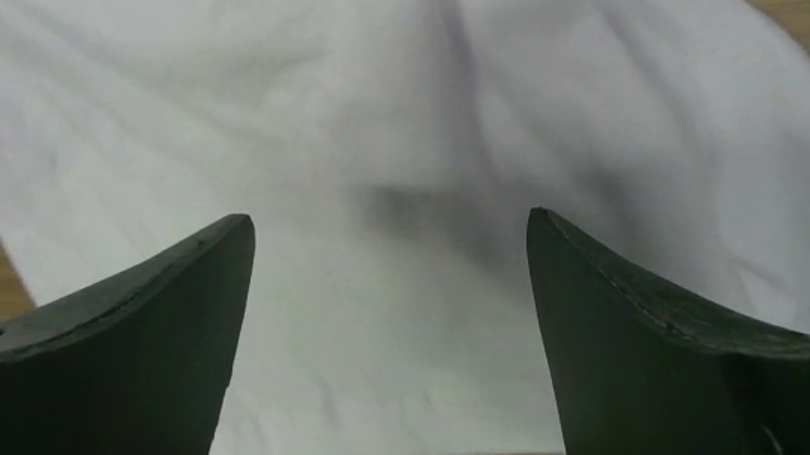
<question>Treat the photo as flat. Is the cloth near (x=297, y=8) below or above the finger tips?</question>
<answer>In the photo, the cloth near (x=297, y=8) is above the finger tips.</answer>
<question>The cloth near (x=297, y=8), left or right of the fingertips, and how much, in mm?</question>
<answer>From here, 30 mm left.</answer>
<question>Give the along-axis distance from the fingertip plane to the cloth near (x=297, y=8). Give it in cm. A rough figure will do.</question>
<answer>Around 7 cm forward.</answer>
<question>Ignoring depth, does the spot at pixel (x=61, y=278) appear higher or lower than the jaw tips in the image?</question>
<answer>The spot at pixel (x=61, y=278) is lower in the image.</answer>
